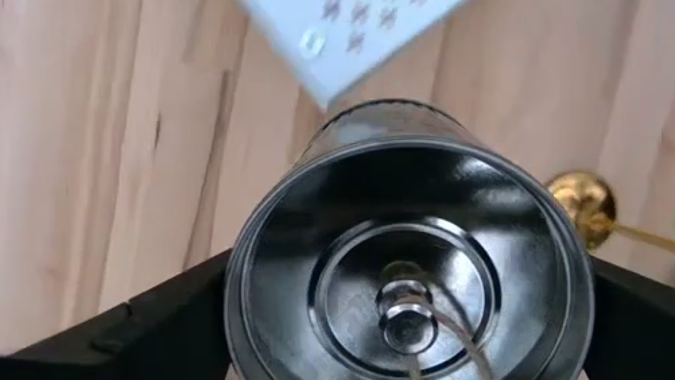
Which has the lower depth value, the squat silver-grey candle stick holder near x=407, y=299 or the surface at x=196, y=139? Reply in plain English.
Looking at the squat silver-grey candle stick holder near x=407, y=299 and the surface at x=196, y=139, what sits nearer the lens is the squat silver-grey candle stick holder near x=407, y=299.
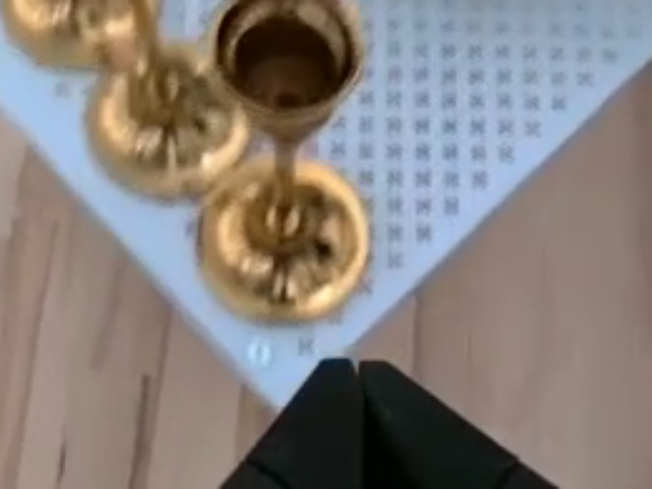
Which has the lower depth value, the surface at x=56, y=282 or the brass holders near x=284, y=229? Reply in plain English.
Looking at the surface at x=56, y=282 and the brass holders near x=284, y=229, what sits nearer the lens is the brass holders near x=284, y=229.
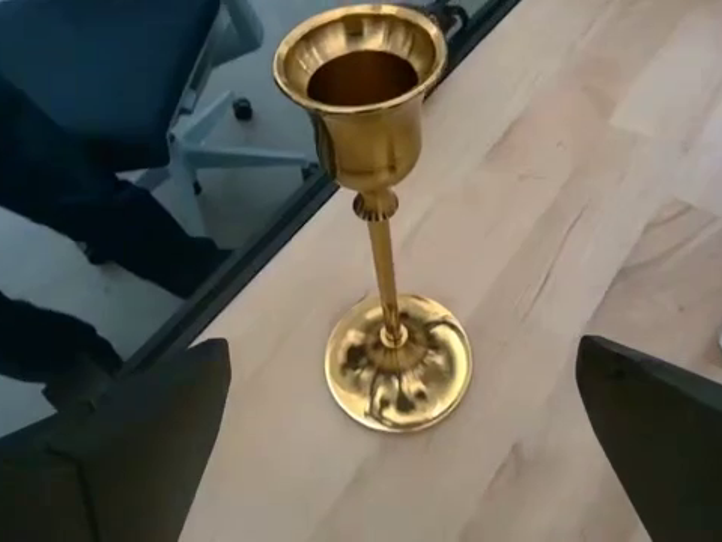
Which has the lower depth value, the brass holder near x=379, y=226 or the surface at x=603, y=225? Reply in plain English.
Looking at the brass holder near x=379, y=226 and the surface at x=603, y=225, what sits nearer the lens is the brass holder near x=379, y=226.
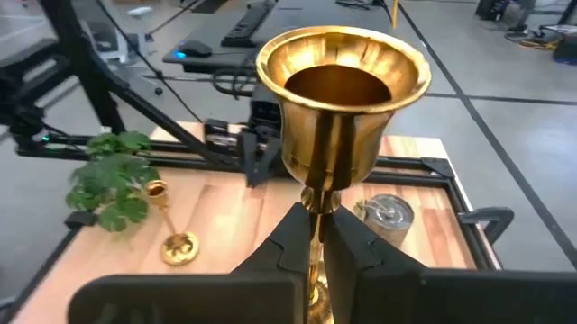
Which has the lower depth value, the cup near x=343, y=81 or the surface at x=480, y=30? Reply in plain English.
Looking at the cup near x=343, y=81 and the surface at x=480, y=30, what sits nearer the lens is the cup near x=343, y=81.
